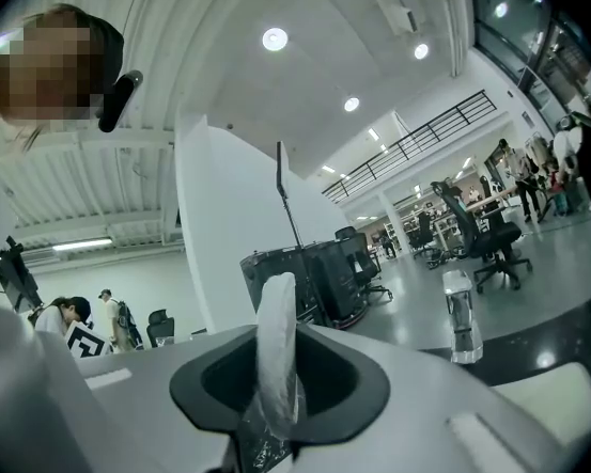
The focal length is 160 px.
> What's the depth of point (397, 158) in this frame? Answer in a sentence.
The range from the camera to point (397, 158) is 5.20 meters.
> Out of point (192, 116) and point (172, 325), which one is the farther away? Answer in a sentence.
Ranking point (192, 116) and point (172, 325) by depth, the farther comes out as point (172, 325).
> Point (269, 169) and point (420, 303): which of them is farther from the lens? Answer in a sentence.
Looking at point (269, 169) and point (420, 303), the one further back is point (269, 169).
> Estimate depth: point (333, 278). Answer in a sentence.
Point (333, 278) has a depth from the camera of 1.77 meters.
